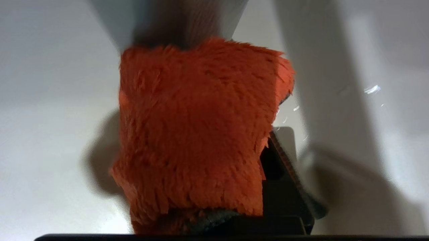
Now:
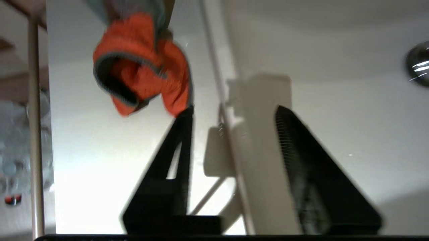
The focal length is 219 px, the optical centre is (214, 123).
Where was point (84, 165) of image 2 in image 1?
out of view
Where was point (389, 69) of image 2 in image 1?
out of view
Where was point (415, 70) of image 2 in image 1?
out of view
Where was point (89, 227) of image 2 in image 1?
out of view
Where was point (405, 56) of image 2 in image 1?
out of view
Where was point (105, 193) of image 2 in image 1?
out of view
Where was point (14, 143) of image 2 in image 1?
out of view
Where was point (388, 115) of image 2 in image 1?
out of view
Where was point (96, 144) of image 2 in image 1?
out of view
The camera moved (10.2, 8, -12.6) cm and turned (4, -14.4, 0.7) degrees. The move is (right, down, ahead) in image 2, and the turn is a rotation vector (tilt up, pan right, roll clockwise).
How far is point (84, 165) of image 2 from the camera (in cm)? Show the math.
In image 1: out of view, so can't triangulate
Depth ≈ 28.1 cm
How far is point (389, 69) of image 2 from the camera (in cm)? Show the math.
In image 1: out of view, so can't triangulate
Depth ≈ 32.3 cm
